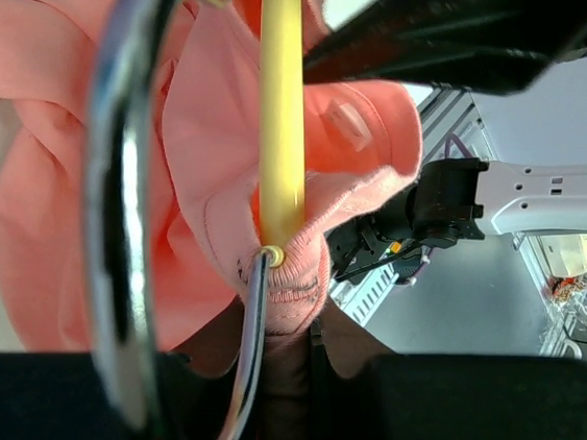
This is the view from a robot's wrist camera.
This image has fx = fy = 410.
real distance point (325, 346) to the yellow bar at (280, 114) (inches):
2
real distance point (4, 169) to point (460, 333) (inches):
24
real distance point (375, 321) to point (283, 356) (inches):
18
real distance point (20, 28) to point (583, 348) (inches):
41
the yellow bar at (280, 114) depth (inches):
4
point (583, 348) camera range (inches):
33
camera range to point (4, 169) (inches):
11
depth to point (20, 28) (inches):
10
